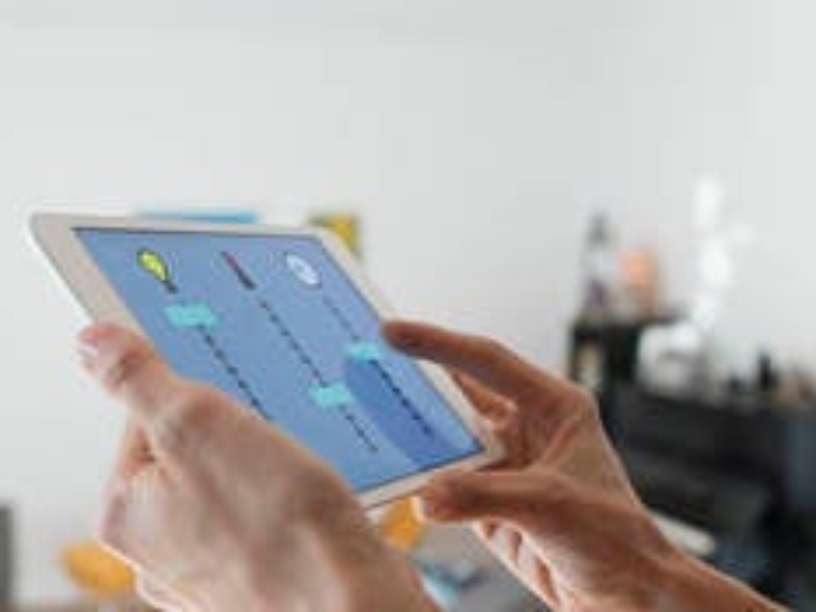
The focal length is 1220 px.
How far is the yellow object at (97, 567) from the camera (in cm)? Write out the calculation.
Endpoints: (63, 548), (130, 594)
Real span ≈ 20.5 cm
Span in pixels = √((130 - 63)² + (594 - 548)²) = 81 px
Distance from the camera = focal length × real span / span in pixels = 1220 × 20.5 / 81 = 308.8 cm
